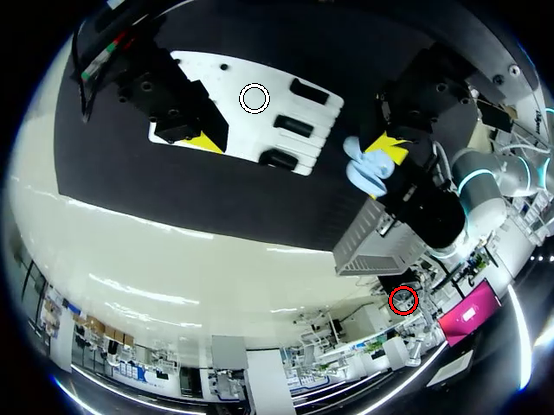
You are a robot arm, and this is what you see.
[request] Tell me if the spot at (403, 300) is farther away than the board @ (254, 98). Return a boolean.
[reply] true
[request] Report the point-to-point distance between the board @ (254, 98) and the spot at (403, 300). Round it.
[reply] 320 centimetres
